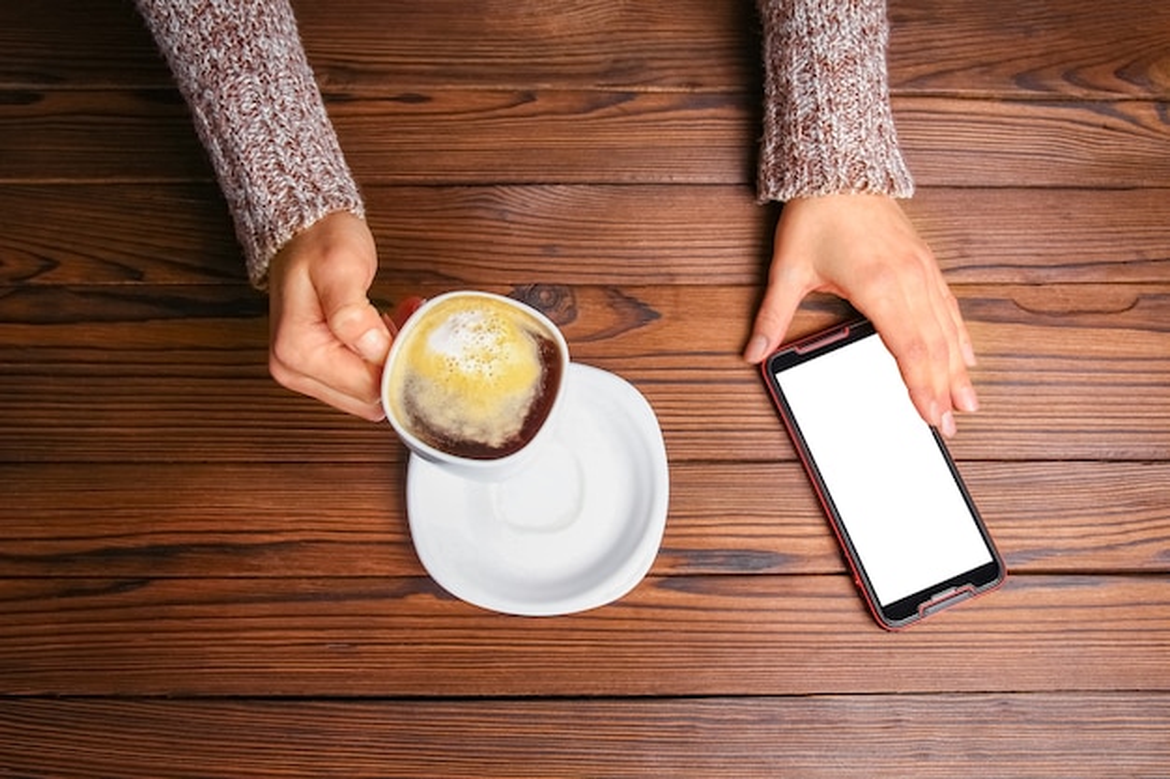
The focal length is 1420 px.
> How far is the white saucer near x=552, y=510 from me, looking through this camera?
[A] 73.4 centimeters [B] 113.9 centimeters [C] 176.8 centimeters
A
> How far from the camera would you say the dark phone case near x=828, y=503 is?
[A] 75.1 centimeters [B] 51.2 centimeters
A
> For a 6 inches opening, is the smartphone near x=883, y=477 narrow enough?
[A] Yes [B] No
A
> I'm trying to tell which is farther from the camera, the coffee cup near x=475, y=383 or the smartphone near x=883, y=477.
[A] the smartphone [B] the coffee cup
A
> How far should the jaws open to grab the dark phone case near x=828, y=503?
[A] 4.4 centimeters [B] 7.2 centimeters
B
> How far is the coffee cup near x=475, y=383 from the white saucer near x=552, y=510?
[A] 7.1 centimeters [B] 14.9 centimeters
B
